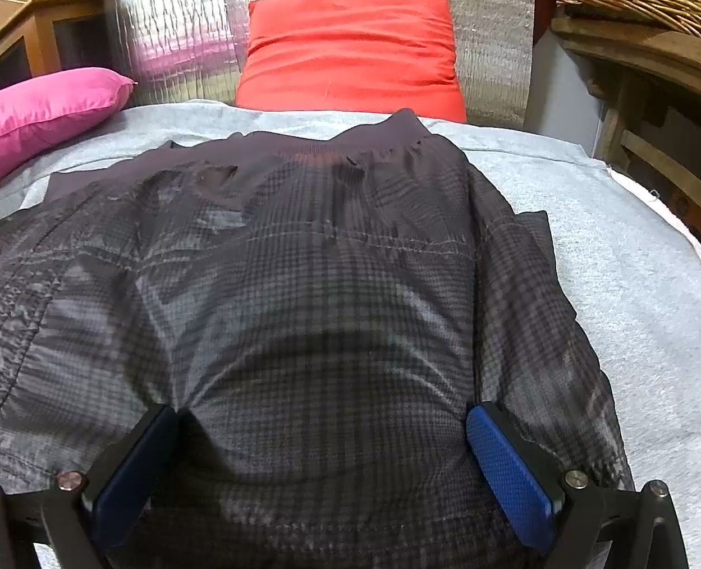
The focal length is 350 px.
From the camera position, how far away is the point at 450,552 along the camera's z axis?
0.226 feet

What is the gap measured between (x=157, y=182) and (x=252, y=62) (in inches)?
18.63

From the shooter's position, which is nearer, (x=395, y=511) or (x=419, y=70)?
(x=395, y=511)

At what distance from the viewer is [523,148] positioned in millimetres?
352

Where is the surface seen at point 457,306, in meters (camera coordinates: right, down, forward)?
(0.038, 0.007, 0.119)

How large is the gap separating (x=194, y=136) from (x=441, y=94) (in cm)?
36.7

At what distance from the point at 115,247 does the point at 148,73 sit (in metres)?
0.763

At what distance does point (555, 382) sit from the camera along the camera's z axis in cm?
9.8

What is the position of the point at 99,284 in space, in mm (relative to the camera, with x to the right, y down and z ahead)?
(-108, -1, 120)

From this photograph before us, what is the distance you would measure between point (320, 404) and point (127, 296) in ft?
0.300

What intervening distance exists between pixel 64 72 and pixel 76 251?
424mm

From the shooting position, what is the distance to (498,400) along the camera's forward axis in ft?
0.339

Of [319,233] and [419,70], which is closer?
[319,233]

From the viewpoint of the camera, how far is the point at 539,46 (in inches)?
20.52

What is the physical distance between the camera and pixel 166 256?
135mm

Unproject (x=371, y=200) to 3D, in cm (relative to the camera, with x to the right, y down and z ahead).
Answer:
(1.0, -3.9, 15.8)

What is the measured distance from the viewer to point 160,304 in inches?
4.73

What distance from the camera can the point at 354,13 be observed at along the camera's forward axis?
1.540 ft

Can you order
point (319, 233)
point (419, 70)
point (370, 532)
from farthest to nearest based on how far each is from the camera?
1. point (419, 70)
2. point (319, 233)
3. point (370, 532)

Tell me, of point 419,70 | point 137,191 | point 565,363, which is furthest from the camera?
point 419,70

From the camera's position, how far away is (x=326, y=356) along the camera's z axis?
0.334 ft

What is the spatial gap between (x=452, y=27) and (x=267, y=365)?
668 mm

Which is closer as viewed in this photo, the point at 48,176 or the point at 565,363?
the point at 565,363
